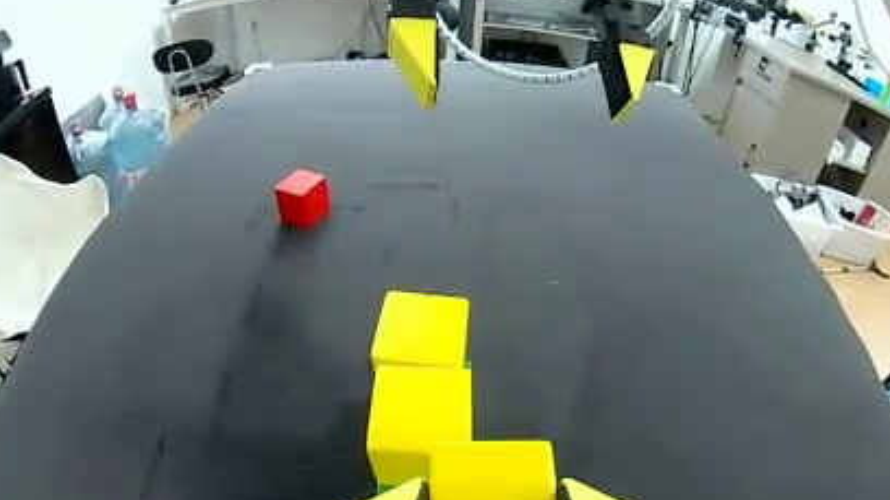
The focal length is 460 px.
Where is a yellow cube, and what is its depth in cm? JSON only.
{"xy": [419, 409], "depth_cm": 13.5}
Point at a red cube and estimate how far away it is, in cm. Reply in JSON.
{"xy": [304, 193], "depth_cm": 30.7}
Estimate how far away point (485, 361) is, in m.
0.260
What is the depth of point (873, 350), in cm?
138.8
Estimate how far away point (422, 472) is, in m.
0.130
